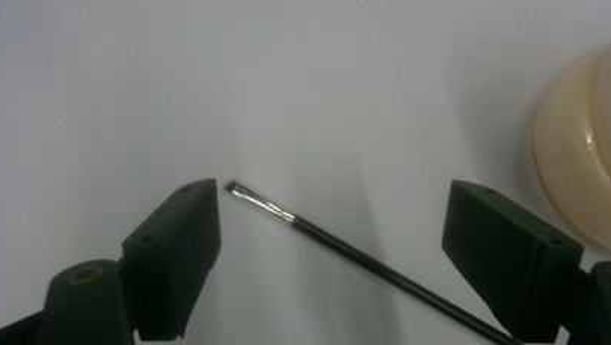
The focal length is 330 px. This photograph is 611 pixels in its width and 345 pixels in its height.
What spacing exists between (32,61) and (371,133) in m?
0.178

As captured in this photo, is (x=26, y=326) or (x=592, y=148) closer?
(x=26, y=326)

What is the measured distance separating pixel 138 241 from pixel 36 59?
16.4 cm

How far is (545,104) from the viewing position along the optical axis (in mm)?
154

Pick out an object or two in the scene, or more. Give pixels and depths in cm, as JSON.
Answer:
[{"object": "thin paintbrush", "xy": [359, 259], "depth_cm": 14.8}]

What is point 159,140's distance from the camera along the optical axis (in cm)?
15.9

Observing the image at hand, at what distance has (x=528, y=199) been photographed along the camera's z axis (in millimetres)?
159

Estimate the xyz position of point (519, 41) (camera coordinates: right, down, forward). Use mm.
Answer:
(117, -72, 181)

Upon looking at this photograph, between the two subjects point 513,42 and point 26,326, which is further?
point 513,42

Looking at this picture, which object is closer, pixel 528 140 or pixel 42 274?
pixel 42 274

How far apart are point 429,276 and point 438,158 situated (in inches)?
2.23

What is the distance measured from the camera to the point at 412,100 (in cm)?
17.0

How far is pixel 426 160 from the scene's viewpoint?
0.533 ft

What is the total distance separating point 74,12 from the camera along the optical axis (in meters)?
0.174

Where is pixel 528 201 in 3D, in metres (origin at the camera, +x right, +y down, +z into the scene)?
(0.108, 0.014, 0.159)

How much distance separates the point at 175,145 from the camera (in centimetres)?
15.9

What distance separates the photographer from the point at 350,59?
175 mm
